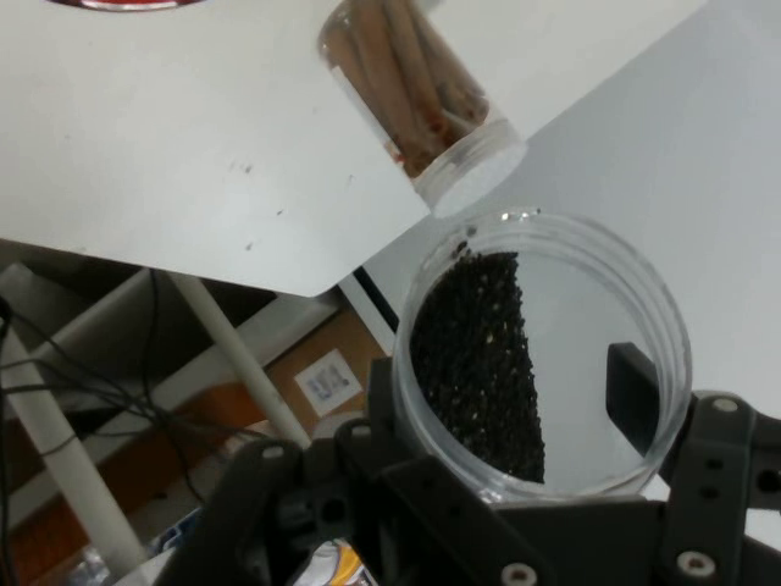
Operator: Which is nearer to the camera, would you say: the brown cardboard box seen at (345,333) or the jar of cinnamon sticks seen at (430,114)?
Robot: jar of cinnamon sticks
